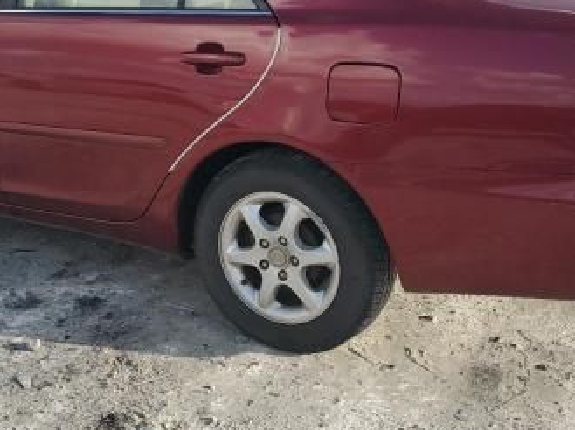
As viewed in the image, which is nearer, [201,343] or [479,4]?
[479,4]

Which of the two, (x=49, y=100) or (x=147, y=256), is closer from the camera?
(x=49, y=100)

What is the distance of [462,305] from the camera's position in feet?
12.0

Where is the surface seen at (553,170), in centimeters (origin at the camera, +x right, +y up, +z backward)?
(74, 13, -266)

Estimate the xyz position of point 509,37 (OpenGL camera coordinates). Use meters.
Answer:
(0.62, 0.50, -2.63)

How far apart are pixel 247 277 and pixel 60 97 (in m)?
0.96

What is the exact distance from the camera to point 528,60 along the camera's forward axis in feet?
8.55

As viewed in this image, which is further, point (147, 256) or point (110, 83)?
point (147, 256)

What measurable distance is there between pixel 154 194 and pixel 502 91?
1.29 meters

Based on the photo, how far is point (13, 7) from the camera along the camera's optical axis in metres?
3.51

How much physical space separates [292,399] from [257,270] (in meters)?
0.46

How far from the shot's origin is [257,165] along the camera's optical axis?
3.05 m

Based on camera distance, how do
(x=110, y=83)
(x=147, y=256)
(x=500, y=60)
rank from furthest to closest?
(x=147, y=256), (x=110, y=83), (x=500, y=60)

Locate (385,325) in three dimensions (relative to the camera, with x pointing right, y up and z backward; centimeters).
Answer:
(36, -40, -349)

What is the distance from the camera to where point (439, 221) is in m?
2.84

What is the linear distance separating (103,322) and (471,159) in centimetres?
154

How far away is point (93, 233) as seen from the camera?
360 cm

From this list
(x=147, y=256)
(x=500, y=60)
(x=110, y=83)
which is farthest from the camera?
(x=147, y=256)

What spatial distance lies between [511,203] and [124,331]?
4.90 feet

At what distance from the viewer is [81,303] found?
363 centimetres

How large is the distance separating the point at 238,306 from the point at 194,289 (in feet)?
1.74

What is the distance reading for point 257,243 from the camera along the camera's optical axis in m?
3.17

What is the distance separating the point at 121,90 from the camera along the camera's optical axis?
322 centimetres
